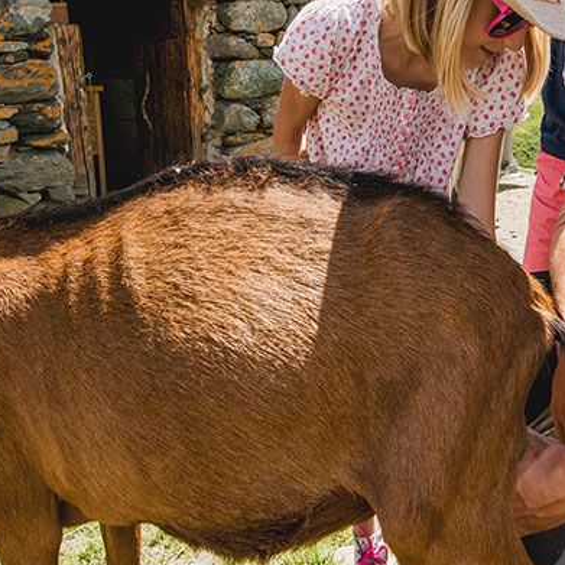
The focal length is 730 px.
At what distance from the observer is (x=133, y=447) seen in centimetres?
187

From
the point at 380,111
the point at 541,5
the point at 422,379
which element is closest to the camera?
the point at 422,379

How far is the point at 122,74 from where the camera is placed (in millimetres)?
9249

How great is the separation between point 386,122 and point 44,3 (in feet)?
14.2

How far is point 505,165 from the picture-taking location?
11.5m

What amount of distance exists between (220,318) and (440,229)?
593 millimetres

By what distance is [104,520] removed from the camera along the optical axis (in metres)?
2.13

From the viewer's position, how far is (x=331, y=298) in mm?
1756

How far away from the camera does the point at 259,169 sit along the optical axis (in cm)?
202

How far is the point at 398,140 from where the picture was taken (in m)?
2.59

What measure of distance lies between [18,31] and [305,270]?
4933 mm

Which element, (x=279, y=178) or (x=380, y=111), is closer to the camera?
(x=279, y=178)

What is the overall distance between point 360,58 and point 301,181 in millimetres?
769

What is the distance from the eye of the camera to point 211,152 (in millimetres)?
7243

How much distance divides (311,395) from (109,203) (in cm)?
87

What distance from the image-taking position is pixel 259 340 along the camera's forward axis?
1742 mm

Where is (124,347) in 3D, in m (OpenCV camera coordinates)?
(-0.40, 0.16, 1.84)

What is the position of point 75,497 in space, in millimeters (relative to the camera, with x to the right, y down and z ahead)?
(-590, 609, 2073)

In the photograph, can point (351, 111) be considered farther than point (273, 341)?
Yes

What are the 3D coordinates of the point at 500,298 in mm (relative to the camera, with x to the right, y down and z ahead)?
(517, 33, 1814)

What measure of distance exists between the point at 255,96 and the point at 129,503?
5.88 meters

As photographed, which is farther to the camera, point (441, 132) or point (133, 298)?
point (441, 132)

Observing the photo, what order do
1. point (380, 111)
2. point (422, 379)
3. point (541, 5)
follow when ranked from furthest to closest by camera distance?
point (380, 111), point (541, 5), point (422, 379)
